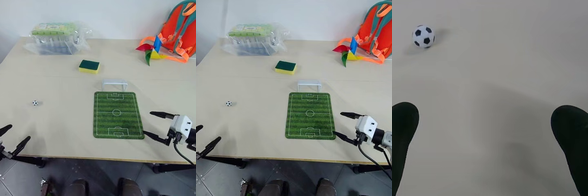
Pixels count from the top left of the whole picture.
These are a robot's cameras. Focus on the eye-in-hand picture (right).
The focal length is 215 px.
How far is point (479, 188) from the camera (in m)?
0.113
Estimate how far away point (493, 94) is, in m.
0.166
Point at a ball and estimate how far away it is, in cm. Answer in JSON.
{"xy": [423, 36], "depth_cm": 24.5}
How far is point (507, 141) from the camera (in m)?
0.131
